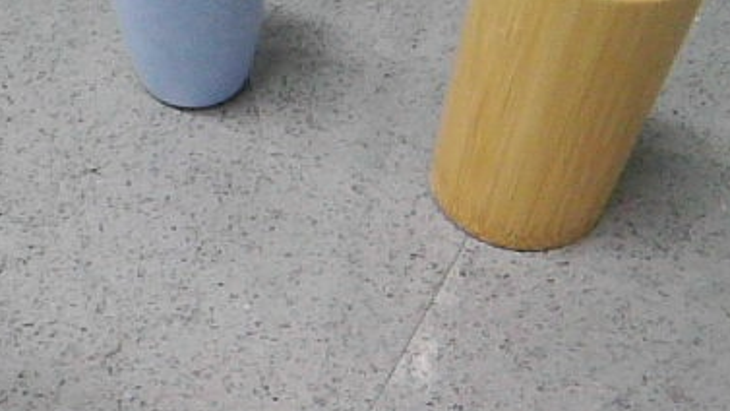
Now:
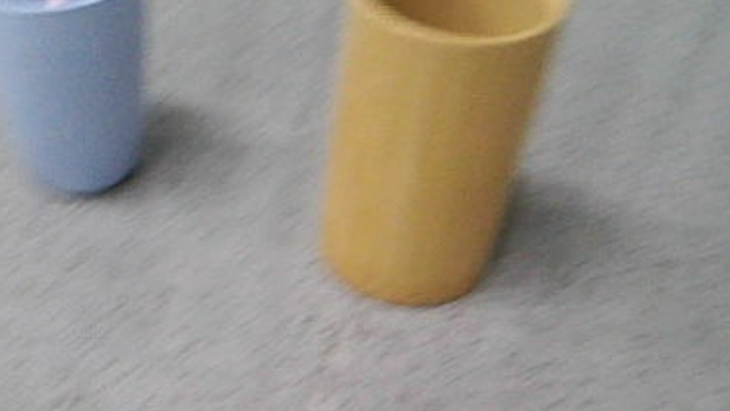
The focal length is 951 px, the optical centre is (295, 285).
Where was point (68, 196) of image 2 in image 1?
[181, 110]
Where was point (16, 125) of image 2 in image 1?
[139, 34]
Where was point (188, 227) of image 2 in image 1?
[301, 149]
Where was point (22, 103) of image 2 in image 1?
[147, 14]
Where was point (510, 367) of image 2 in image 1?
[618, 320]
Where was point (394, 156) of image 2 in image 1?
[527, 101]
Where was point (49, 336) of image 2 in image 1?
[163, 252]
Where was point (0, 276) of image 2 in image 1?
[117, 187]
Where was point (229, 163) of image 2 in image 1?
[344, 83]
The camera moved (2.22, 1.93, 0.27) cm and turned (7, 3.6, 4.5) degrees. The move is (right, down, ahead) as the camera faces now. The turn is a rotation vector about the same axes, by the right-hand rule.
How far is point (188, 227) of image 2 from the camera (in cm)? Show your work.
Same point in image 1: (301, 149)
Lens distortion: small
With the camera's turn undone = (301, 149) rotated by (-7, -3.6, -4.5) degrees = (235, 268)
Parallax in x = 235 - 188 = 47 px
Pixels from centre = 235 - 295 = -60 px
Depth = (focal length * move right - pixels from centre * move ahead) / parallax = (951 * 2.22 - (-60) * 0.27) / 47 = (2111.22 - (-16.2)) / 47 = 2127.42 / 47 = 45.3 cm
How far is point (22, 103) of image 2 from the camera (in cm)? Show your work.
Same point in image 1: (147, 14)
Lens distortion: small
With the camera's turn undone = (147, 14) rotated by (-7, -3.6, -4.5) degrees = (74, 148)
Parallax in x = 74 - 22 = 52 px
Pixels from centre = 74 - 295 = -221 px
Depth = (focal length * move right - pixels from centre * move ahead) / parallax = (951 * 2.22 - (-221) * 0.27) / 52 = (2111.22 - (-59.67)) / 52 = 2170.89 / 52 = 41.7 cm
